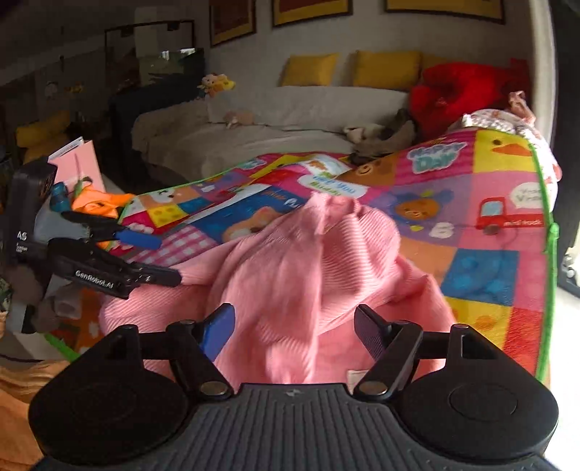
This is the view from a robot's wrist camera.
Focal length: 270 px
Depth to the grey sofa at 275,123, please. roughly 170.6 centimetres
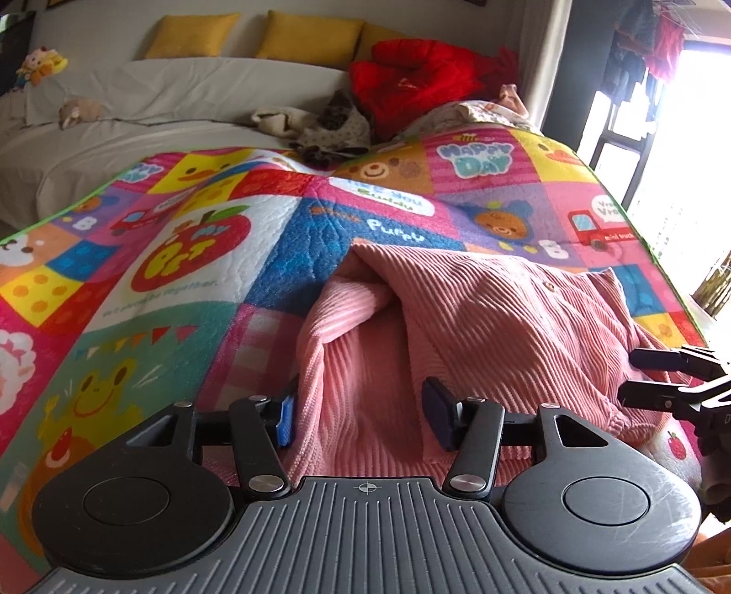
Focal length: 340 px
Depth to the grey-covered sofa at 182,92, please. roughly 103.7 centimetres
